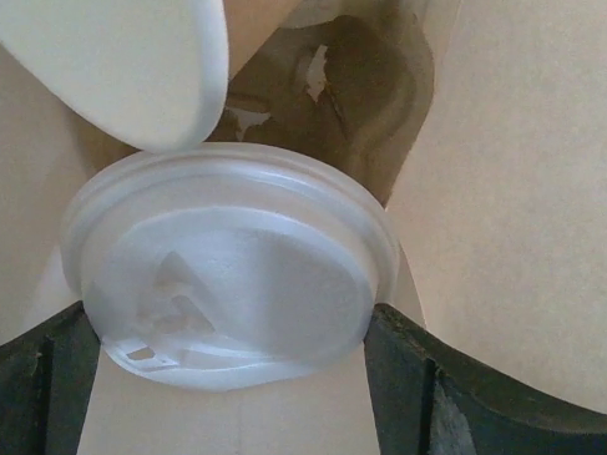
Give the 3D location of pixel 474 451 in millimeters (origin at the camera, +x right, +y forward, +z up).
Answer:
(24, 76, -31)

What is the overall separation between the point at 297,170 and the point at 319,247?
0.058ft

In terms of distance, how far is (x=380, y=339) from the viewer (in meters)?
0.128

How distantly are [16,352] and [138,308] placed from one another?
0.039 meters

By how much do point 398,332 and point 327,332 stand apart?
0.029 m

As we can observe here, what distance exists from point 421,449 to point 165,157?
0.078m

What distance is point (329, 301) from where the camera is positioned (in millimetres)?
132

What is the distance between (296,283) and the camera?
128mm

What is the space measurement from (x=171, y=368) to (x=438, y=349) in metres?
0.074

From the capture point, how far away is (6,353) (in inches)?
3.67

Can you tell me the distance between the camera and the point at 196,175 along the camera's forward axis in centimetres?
11.7

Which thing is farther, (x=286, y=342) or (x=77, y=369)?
(x=286, y=342)

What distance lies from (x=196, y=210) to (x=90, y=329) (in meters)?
0.045

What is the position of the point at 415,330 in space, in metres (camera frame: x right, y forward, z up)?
(0.023, 0.114, -0.022)

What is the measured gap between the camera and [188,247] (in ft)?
0.393

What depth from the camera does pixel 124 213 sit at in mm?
118

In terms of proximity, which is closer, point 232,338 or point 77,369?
point 77,369

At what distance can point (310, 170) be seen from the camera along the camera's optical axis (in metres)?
0.121

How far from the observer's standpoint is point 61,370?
10.7 cm

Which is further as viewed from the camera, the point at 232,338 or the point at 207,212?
the point at 232,338

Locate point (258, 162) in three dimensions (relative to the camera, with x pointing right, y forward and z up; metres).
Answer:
(-0.010, 0.118, 0.014)
